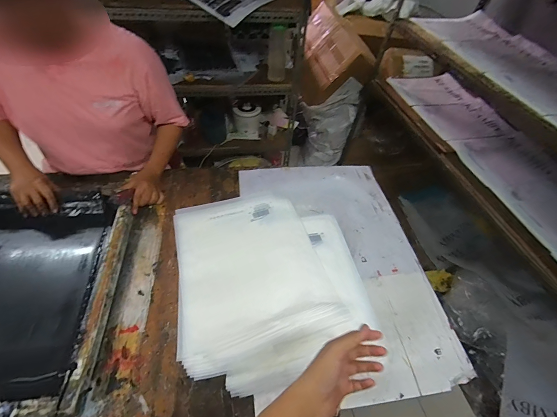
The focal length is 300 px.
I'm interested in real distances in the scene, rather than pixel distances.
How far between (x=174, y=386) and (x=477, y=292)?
1.367m

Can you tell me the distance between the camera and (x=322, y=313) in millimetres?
651

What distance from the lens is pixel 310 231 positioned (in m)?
0.829

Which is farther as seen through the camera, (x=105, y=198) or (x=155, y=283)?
(x=105, y=198)

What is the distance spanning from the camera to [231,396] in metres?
0.573

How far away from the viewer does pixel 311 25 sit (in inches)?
72.16

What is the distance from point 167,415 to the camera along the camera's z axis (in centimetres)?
54.9

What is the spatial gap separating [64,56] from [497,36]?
1.696 m

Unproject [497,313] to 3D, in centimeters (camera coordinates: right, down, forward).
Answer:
(93.7, 45.2, 126.4)

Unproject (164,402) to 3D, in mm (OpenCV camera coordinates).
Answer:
(-216, 369, 562)

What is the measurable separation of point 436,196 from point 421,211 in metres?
0.169

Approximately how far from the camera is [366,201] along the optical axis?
0.923 meters

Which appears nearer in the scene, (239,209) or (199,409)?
(199,409)

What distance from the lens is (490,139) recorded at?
1280 millimetres

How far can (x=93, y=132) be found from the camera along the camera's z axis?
2.771 feet

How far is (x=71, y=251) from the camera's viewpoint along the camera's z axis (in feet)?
2.571

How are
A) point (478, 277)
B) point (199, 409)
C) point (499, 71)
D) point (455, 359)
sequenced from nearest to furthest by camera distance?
point (199, 409) < point (455, 359) < point (499, 71) < point (478, 277)

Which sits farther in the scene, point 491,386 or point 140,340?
point 491,386

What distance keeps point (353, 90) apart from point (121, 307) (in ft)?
5.294

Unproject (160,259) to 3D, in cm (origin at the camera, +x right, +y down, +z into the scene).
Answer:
(-30.5, 13.2, 76.4)

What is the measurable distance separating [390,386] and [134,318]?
56.1 centimetres

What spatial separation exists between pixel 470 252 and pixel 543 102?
836 millimetres

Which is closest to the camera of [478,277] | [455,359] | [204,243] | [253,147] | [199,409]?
[199,409]
